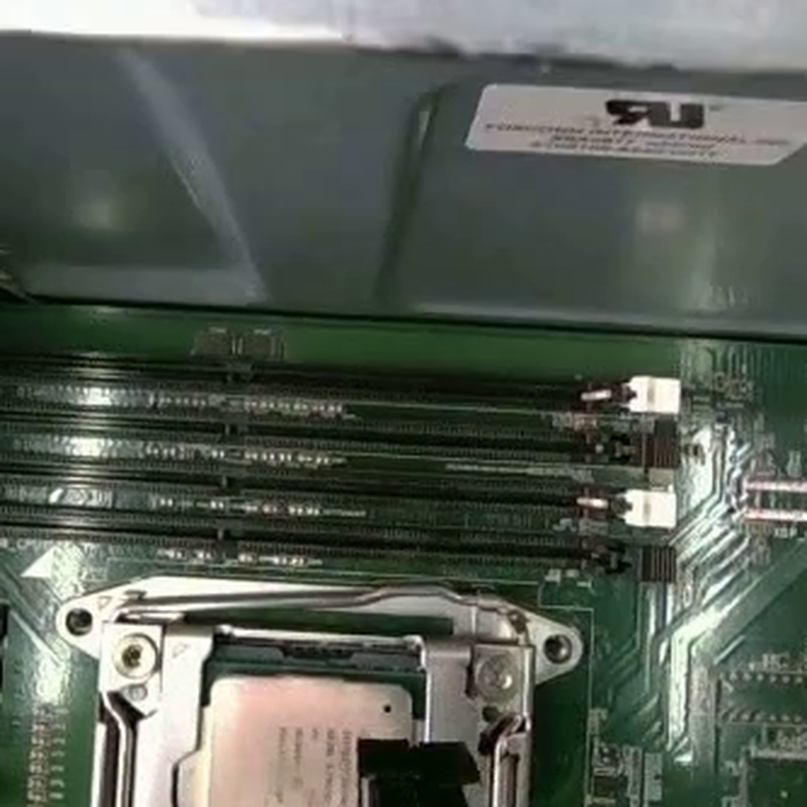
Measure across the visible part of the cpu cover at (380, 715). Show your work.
Actual span ≈ 8.3 cm
Opposite edges: (99, 736), (534, 704)
Span in pixels = √((534 − 99)² + (736 − 704)²) = 436 px
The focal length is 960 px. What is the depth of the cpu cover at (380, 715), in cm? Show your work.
Depth = focal length × actual span / span in pixels = 960 × 8.3 / 436 = 18.3 cm
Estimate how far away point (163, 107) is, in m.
0.091
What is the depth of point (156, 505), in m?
0.190
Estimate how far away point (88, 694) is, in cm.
18.8
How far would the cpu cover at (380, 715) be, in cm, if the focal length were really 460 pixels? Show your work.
Depth = focal length × actual span / span in pixels = 460 × 8.3 / 436 = 8.8 cm
